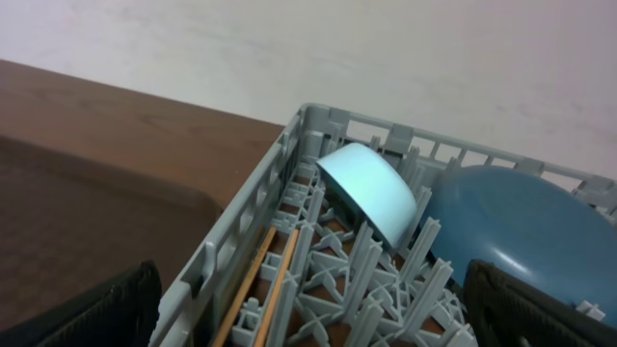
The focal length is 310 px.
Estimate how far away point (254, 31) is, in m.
0.533
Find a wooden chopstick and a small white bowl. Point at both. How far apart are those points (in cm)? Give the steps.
Wooden chopstick: pixel (236, 305), depth ≈ 24.8 cm
Small white bowl: pixel (361, 176), depth ≈ 28.0 cm
Offset in the image plane ≈ 14.6 cm
Depth offset = 28.0 − 24.8 = 3.2 cm
Distance = √(offset in the image plane² + depth offset²) = √(14.6² + 3.2²) = 14.9 cm
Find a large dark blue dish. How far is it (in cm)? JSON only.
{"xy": [517, 225], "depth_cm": 28.5}
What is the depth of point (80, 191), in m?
0.351
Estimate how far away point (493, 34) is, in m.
0.483
